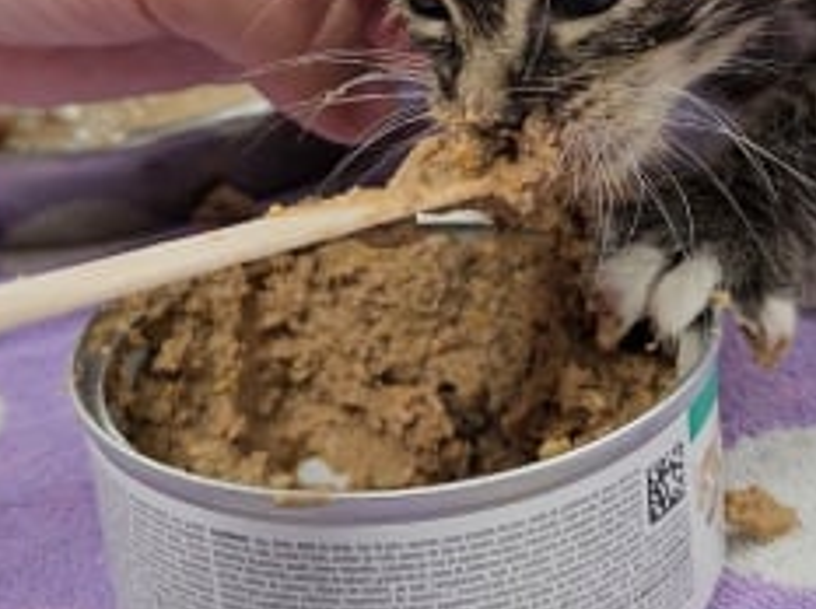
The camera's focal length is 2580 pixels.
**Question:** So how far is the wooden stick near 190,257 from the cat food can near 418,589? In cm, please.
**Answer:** 5.4 cm

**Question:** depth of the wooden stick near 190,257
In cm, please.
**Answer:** 34.8 cm

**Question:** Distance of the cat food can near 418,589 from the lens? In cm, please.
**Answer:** 34.5 cm

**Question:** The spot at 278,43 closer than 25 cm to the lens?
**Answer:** no

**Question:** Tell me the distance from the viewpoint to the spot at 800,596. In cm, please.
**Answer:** 38.5 cm

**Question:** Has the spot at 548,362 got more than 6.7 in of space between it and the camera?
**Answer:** yes

